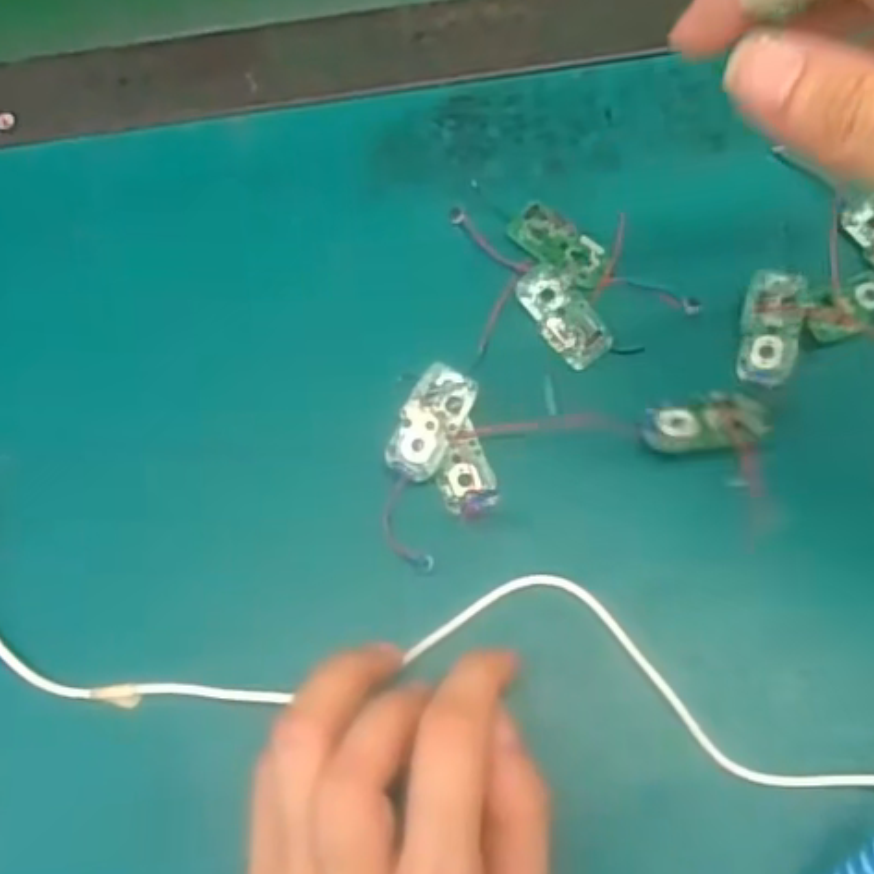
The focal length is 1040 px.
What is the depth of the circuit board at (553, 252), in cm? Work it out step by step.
Edges: (516, 219), (604, 275)
Actual span ≈ 3.7 cm
Span in the image = √((604 − 516)² + (275 − 219)²) = 104 px
Distance from the camera = focal length × actual span / span in the image = 1040 × 3.7 / 104 = 37.0 cm
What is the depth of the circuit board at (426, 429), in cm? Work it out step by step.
Edges: (465, 374), (400, 476)
Actual span ≈ 4.0 cm
Span in the image = √((465 − 400)² + (476 − 374)²) = 121 px
Distance from the camera = focal length × actual span / span in the image = 1040 × 4.0 / 121 = 34.4 cm
